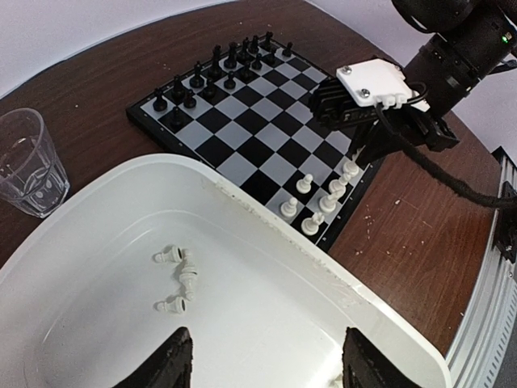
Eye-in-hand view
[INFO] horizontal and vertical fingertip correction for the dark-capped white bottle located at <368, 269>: dark-capped white bottle not found
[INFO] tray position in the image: <274, 242>
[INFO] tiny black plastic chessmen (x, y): <197, 78>
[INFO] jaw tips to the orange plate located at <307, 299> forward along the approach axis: not visible
